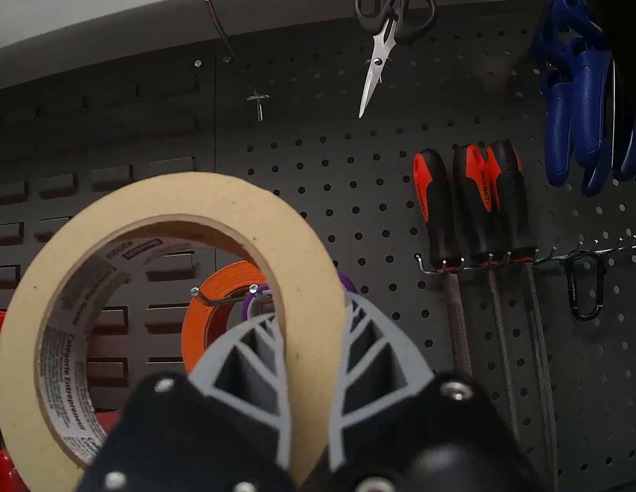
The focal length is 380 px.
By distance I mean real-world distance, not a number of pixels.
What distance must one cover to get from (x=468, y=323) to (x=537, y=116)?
213 millimetres

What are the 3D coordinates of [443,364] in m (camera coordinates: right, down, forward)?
(0.108, 0.103, 0.330)

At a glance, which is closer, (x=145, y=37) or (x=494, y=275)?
(x=494, y=275)

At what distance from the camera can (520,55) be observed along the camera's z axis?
364 mm

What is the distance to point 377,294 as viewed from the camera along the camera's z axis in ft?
1.138

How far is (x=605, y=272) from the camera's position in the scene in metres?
0.320

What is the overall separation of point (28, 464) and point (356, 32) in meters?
0.437

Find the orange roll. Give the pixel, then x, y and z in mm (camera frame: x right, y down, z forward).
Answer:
[217, 311], at (-72, 48, 276)

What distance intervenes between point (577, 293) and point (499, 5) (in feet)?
1.036

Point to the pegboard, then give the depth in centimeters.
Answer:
(383,200), 35.9 centimeters

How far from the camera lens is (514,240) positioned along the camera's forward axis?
308 mm

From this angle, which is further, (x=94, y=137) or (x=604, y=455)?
(x=94, y=137)

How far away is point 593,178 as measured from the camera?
28.9 centimetres

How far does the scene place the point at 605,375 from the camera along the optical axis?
31.0 cm

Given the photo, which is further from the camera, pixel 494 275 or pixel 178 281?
pixel 178 281

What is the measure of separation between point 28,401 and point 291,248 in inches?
3.45

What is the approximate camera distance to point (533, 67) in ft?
1.180

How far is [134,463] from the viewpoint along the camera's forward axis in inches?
2.33

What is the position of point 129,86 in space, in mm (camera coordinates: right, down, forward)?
(-222, -185, 413)
